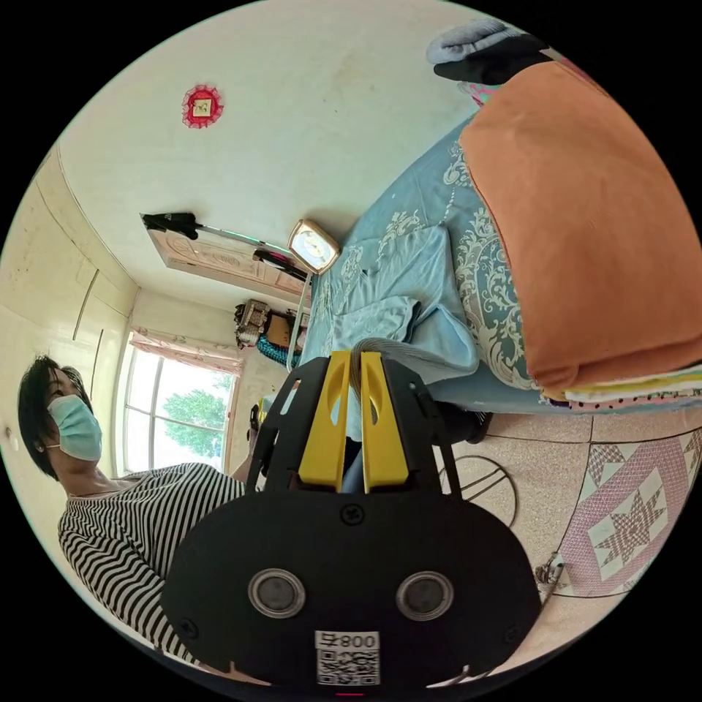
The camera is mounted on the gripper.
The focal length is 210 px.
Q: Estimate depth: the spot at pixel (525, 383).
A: 28.1 cm.
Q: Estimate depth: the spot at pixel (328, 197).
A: 107.6 cm.
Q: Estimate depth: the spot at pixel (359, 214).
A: 119.1 cm.
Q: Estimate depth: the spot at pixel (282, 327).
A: 317.9 cm.
